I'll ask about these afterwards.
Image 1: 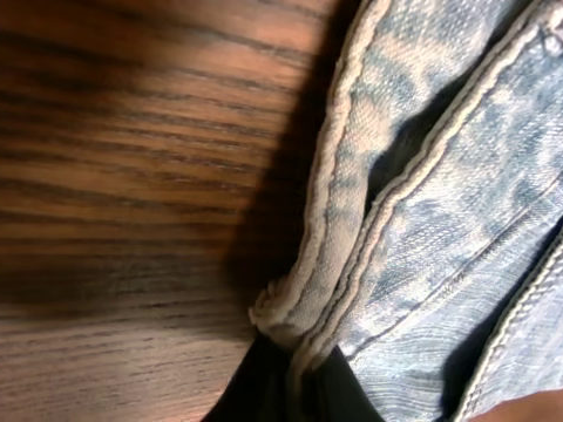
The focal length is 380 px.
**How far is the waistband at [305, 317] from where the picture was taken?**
The depth at the waistband at [305, 317] is 3.1 in.

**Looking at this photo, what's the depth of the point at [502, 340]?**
The depth of the point at [502, 340] is 5.2 in.

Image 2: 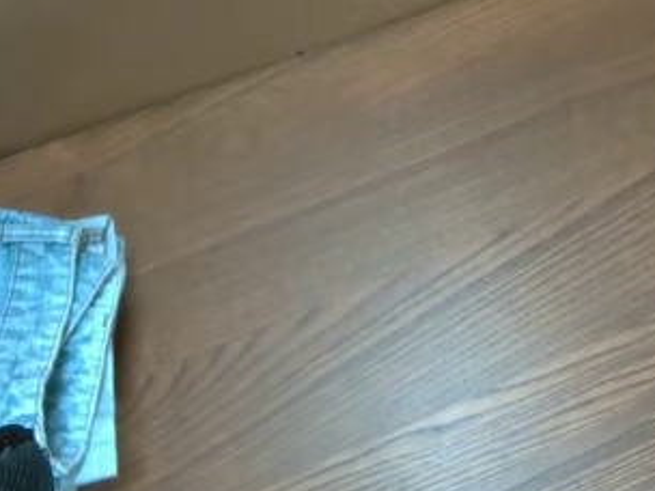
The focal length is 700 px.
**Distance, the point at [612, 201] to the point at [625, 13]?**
Going straight from the point at [612, 201] to the point at [625, 13] covers 8.9 in.

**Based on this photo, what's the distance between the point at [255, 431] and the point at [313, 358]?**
From the point at [255, 431] to the point at [313, 358] it is 2.9 in.

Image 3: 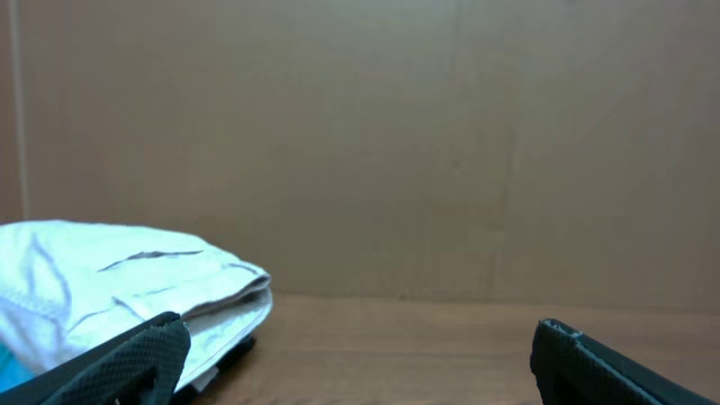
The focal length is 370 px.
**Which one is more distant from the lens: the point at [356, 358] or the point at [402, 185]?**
Out of the point at [356, 358] and the point at [402, 185], the one further from the camera is the point at [402, 185].

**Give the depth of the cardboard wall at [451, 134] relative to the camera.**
The cardboard wall at [451, 134] lies at roughly 24.4 in from the camera.

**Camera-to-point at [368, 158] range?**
The depth at the point at [368, 158] is 24.3 in.

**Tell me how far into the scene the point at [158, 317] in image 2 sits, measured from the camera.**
The camera's distance to the point at [158, 317] in image 2 comes out to 23.8 in.

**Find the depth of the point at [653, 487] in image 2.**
By my estimate, the point at [653, 487] in image 2 is 20.5 in from the camera.

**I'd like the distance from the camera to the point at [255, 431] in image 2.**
By my estimate, the point at [255, 431] in image 2 is 22.1 in from the camera.

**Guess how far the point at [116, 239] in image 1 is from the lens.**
The depth of the point at [116, 239] in image 1 is 2.6 in.

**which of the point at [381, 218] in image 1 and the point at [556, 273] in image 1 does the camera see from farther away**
Of the point at [381, 218] in image 1 and the point at [556, 273] in image 1, the more remote from the camera is the point at [556, 273] in image 1.

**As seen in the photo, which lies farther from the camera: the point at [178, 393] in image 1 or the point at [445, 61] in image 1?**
Between the point at [445, 61] in image 1 and the point at [178, 393] in image 1, the one that lies farther from the camera is the point at [178, 393] in image 1.

